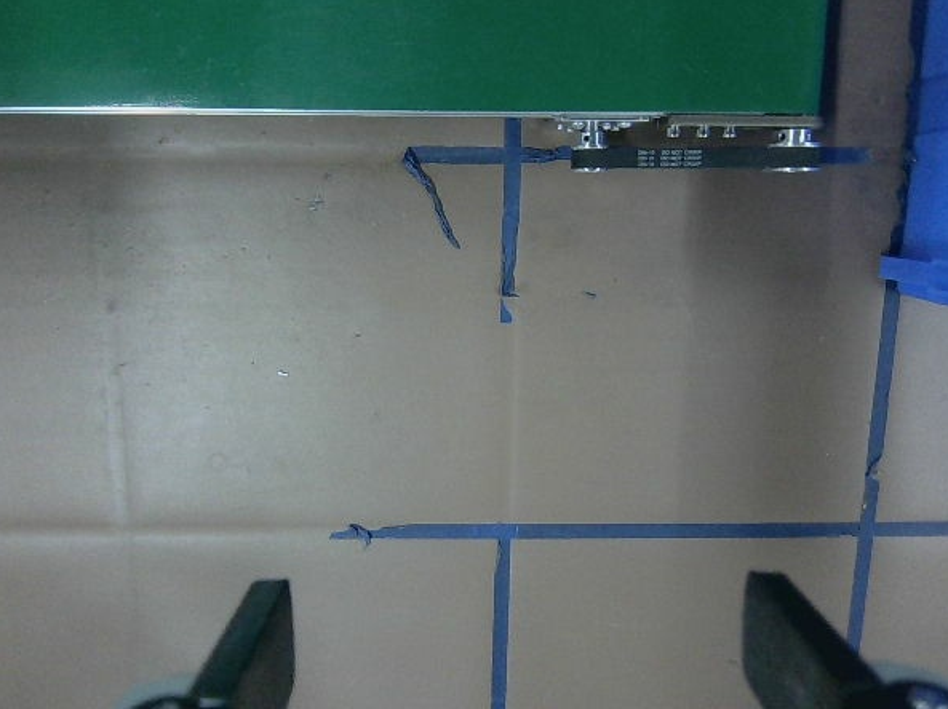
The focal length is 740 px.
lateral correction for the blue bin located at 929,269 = Right.
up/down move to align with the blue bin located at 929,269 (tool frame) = Up by 6 cm.
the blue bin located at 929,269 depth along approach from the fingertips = 25 cm.
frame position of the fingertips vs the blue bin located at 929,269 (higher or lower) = Lower.
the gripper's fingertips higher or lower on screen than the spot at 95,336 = Lower.
